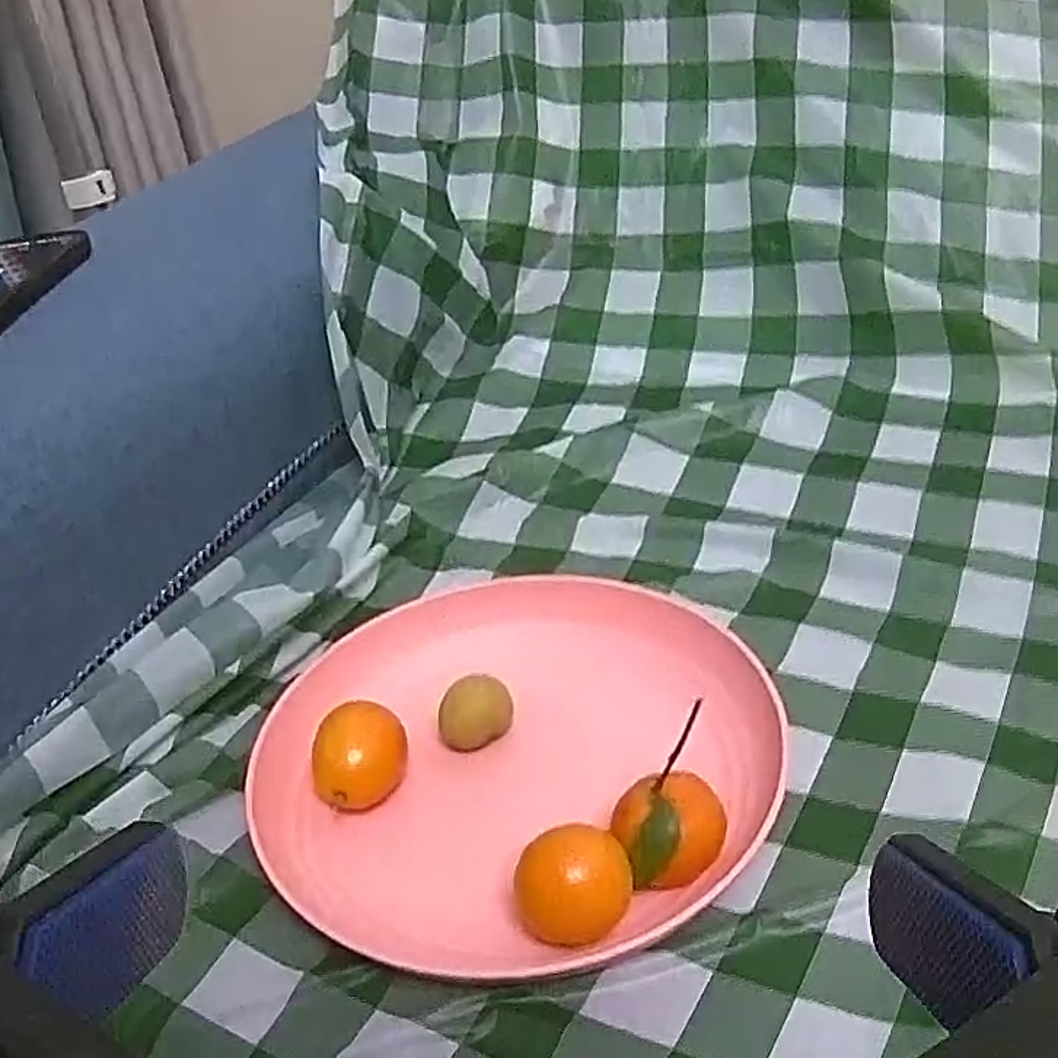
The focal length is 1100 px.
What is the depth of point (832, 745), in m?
0.400
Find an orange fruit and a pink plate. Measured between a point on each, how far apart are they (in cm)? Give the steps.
Orange fruit: pixel (569, 872), depth ≈ 33.0 cm
Pink plate: pixel (601, 668), depth ≈ 43.8 cm
Difference in the image plane ≈ 5.7 cm
Depth difference = 43.8 - 33.0 = 10.8 cm
Distance = √(difference in the image plane² + depth difference²) = √(5.7² + 10.8²) = 12.2 cm
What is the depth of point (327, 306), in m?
0.552
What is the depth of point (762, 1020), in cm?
31.2
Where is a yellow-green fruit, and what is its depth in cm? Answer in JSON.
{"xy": [480, 708], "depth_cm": 40.9}
